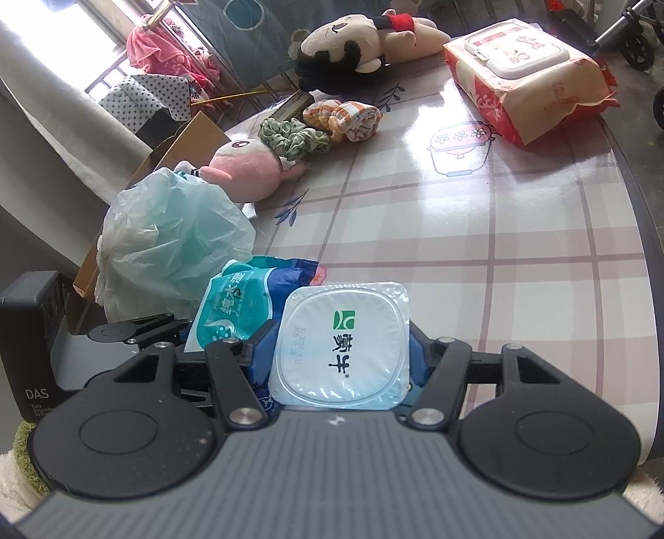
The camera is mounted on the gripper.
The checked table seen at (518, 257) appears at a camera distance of 6.8 inches.
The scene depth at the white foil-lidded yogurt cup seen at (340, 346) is 4.4 inches.
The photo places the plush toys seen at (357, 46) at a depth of 13.6 inches.
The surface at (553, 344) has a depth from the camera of 5.2 inches.
